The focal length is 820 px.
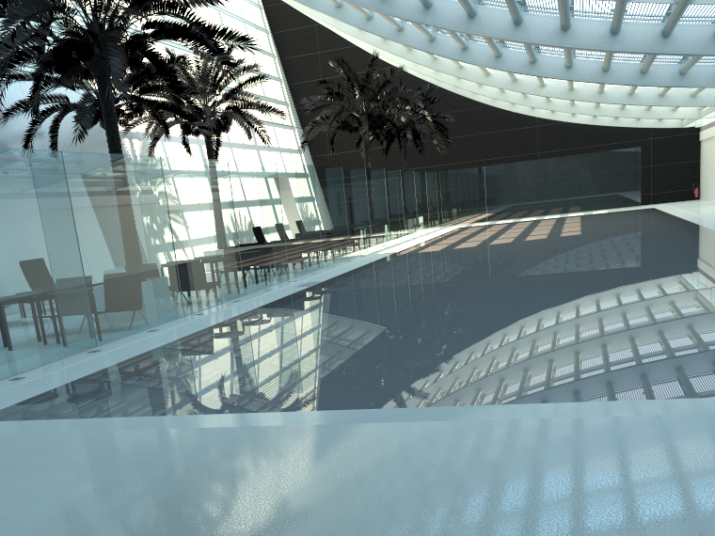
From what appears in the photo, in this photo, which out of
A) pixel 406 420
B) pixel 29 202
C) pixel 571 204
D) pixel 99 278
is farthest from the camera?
pixel 571 204

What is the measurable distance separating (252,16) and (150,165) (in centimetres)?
3124

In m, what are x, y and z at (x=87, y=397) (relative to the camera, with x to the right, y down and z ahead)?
(-2.73, 1.28, 8.11)

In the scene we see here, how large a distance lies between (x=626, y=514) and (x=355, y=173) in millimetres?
23056

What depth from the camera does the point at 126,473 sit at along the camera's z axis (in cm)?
517

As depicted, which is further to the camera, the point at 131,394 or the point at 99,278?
the point at 99,278

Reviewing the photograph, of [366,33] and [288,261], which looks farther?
[366,33]

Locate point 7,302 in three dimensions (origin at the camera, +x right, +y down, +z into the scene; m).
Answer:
(-4.19, 0.39, 9.75)

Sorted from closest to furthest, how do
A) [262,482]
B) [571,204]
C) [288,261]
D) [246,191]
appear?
[262,482]
[246,191]
[288,261]
[571,204]

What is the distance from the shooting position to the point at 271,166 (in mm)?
19182

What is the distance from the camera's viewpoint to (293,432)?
5.82m

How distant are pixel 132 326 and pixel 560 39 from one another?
1085 cm

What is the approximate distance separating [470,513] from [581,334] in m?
5.28

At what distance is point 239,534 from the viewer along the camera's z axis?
154 inches

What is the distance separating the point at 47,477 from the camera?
525cm

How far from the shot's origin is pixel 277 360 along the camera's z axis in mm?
9150

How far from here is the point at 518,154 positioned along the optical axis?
4289cm

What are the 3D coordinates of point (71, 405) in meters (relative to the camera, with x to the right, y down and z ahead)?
(-2.79, 1.31, 7.77)

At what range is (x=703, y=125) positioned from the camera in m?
39.8

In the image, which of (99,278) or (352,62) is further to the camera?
(352,62)

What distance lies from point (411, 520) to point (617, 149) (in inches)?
1585

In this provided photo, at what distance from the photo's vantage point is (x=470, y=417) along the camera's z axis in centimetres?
583

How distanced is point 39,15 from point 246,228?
5.40m
